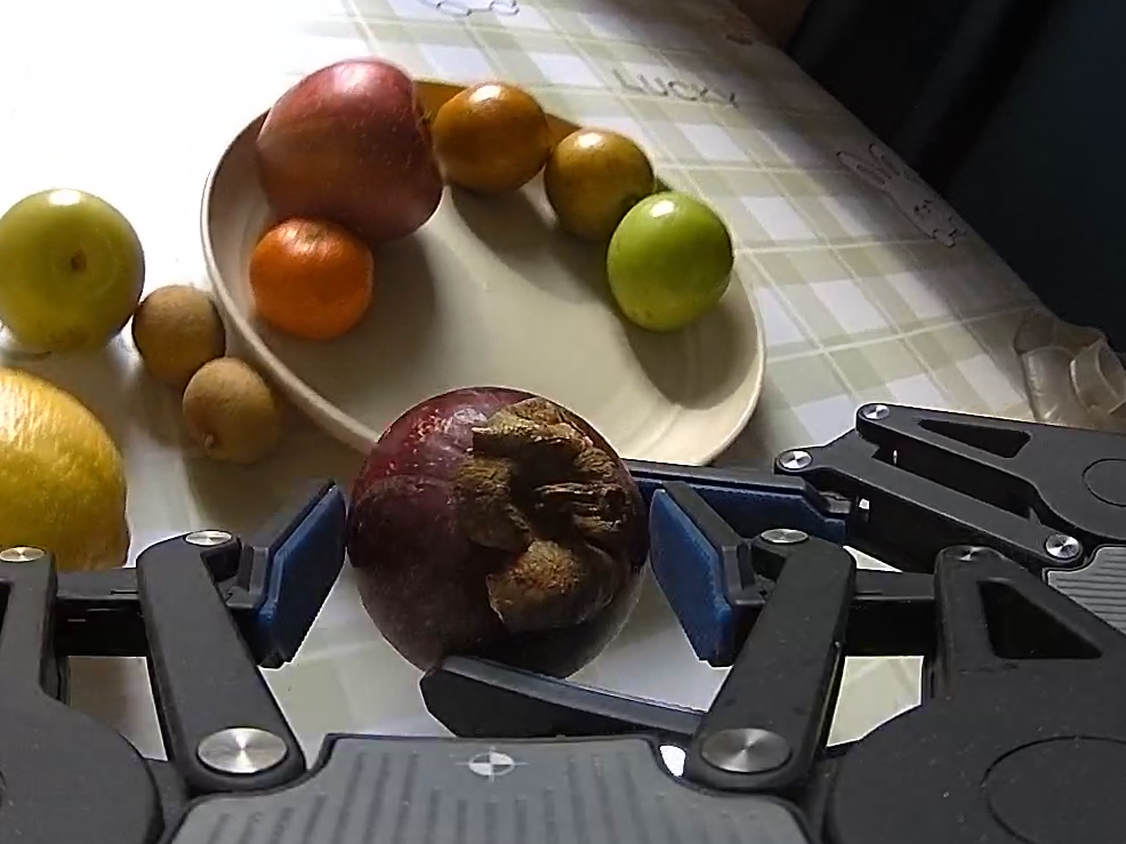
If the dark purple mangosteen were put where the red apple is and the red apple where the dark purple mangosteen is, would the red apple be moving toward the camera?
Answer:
yes
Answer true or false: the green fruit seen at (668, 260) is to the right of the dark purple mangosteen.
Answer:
true
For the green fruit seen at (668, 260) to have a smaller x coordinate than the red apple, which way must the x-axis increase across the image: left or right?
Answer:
left
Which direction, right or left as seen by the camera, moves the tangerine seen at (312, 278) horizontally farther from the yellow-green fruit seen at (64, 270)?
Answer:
right
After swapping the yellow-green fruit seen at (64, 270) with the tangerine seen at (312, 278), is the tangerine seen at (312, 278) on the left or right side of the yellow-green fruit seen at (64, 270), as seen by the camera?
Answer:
left
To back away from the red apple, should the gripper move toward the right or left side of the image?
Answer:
right
